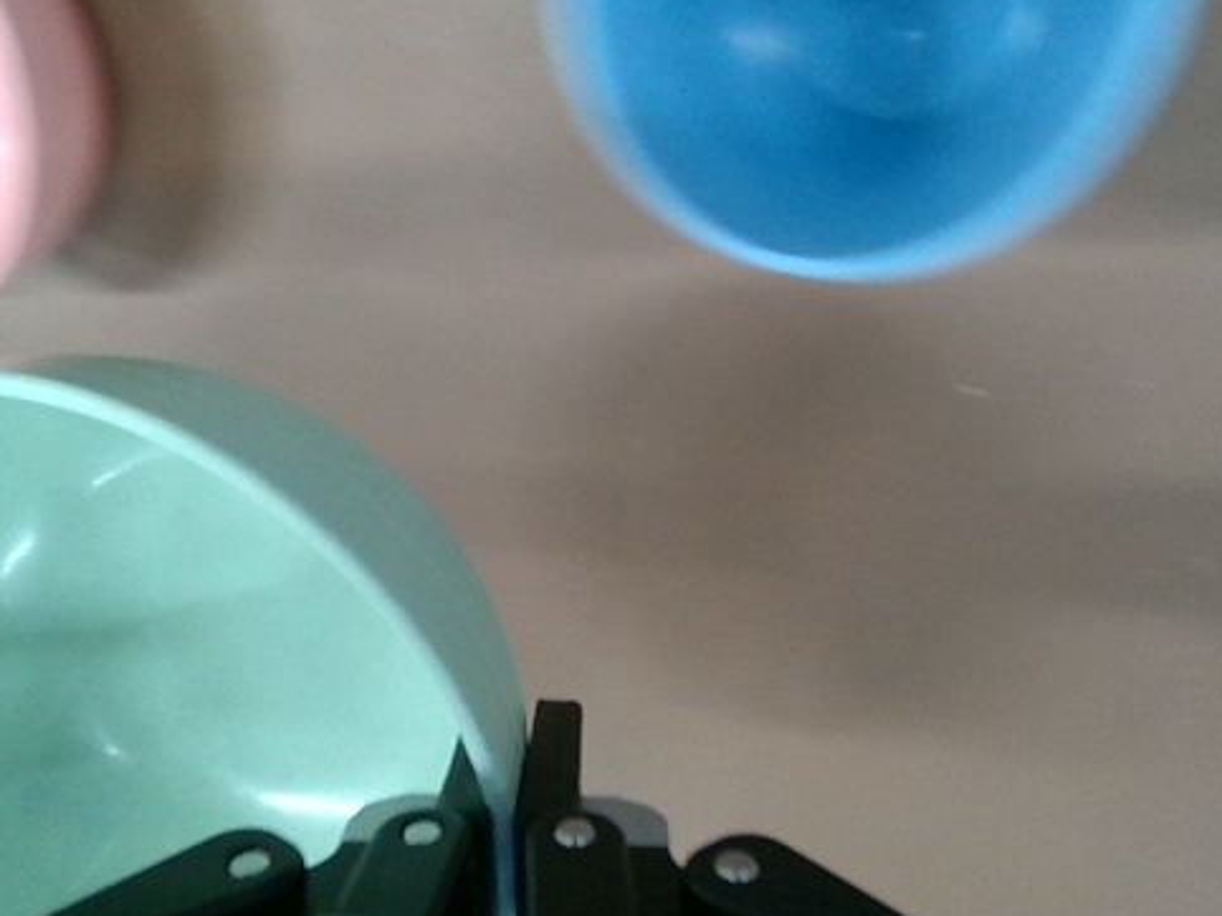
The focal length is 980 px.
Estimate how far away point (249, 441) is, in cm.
12.0
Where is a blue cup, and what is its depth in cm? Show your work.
Position in the image: (866, 31)
Edges: (550, 36), (1192, 36)
Span in the image = 1192 - 550 = 642 px
Real span ~ 14.8 cm
Depth = focal length * real span / span in the image = 980 * 14.8 / 642 = 22.6 cm
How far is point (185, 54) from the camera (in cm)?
29.6
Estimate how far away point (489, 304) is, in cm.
29.1
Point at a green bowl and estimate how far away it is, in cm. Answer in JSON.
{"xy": [112, 613], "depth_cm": 17.2}
